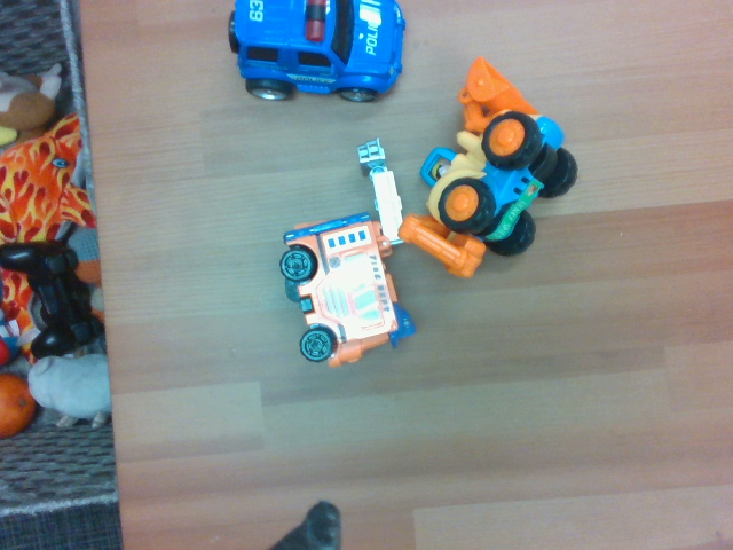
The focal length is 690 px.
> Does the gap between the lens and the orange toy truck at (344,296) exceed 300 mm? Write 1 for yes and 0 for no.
1
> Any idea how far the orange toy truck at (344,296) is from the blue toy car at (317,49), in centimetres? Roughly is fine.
14 cm.
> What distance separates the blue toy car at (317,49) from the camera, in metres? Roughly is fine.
0.41 m.
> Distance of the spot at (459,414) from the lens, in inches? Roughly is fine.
17 in.
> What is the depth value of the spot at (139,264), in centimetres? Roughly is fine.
45 cm.
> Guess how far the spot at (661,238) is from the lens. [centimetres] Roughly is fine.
45 cm.
